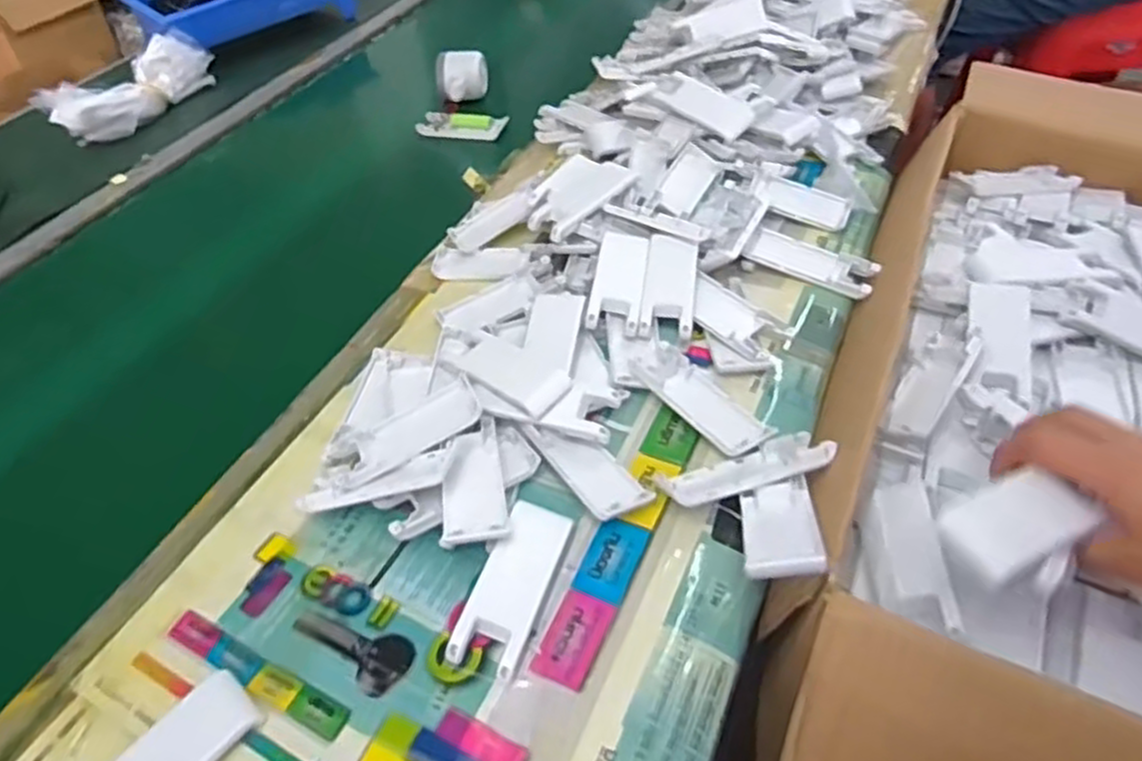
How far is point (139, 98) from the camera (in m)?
0.955
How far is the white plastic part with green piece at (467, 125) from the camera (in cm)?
90.1
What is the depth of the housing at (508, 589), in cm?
44.1
